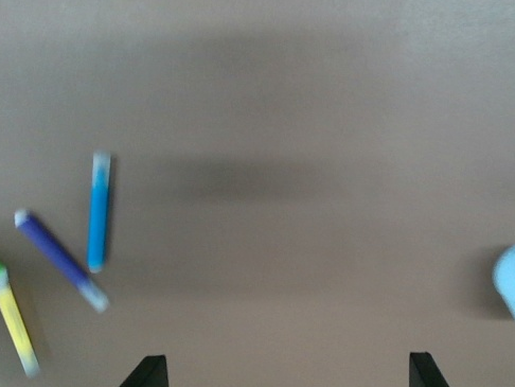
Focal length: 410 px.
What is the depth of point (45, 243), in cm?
43.4
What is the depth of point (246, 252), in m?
0.43
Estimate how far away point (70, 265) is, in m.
0.45
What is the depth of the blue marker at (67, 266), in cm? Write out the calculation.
Actual span ~ 14.0 cm
Edge pixels: (16, 212), (107, 307)
Span in pixels = sqrt((107 - 16)**2 + (307 - 212)**2) = 132 px
Depth = focal length * actual span / span in pixels = 410 * 14.0 / 132 = 43.5 cm
